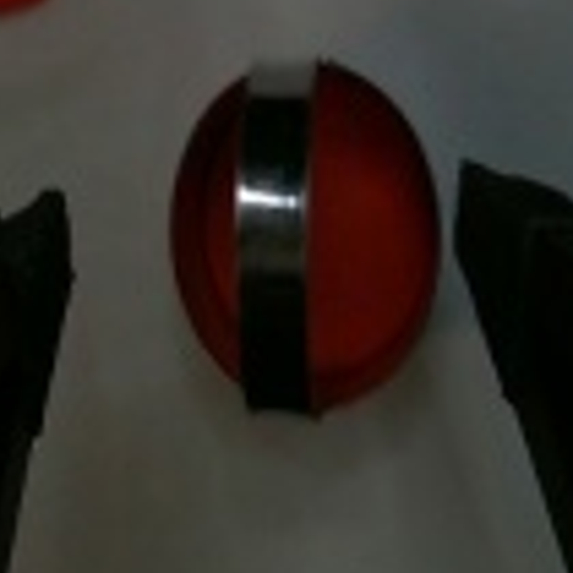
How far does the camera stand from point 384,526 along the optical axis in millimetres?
215

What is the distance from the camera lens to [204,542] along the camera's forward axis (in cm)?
22.1

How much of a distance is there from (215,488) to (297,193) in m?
0.089

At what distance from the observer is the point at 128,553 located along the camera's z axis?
0.225m

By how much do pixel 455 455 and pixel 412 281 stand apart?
0.124ft

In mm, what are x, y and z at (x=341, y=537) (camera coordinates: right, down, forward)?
(13, 45, 217)

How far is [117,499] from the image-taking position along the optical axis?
0.732 ft

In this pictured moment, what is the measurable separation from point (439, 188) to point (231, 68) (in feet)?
0.176

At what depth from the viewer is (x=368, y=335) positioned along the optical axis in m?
0.191

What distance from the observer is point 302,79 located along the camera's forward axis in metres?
0.152

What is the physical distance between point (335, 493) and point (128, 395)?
54 mm

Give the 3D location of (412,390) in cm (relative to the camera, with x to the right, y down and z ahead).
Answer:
(2.9, 1.8, 21.0)

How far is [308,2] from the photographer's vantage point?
201 mm

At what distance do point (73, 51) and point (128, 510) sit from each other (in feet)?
0.290

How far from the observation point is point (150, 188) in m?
0.211

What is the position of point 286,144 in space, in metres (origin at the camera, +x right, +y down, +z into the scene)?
(0.000, -0.018, 0.148)

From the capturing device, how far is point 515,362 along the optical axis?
0.430 feet
